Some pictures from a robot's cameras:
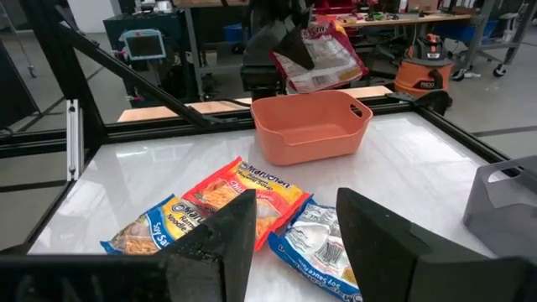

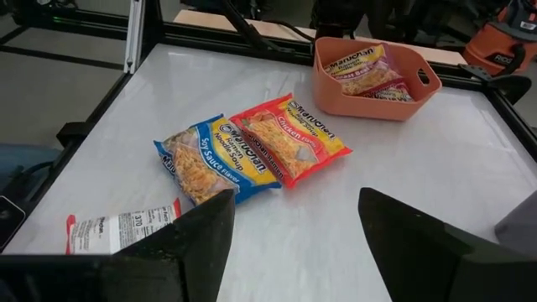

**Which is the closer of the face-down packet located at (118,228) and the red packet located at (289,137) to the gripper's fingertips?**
the face-down packet

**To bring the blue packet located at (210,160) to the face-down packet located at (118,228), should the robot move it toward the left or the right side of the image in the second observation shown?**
left

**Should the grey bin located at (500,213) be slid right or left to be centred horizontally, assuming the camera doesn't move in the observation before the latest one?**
left

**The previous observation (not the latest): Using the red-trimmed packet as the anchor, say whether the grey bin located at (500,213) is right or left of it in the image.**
right

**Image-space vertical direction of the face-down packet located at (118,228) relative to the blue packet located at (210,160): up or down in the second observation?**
down

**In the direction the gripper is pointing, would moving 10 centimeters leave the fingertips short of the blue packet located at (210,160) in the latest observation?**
yes

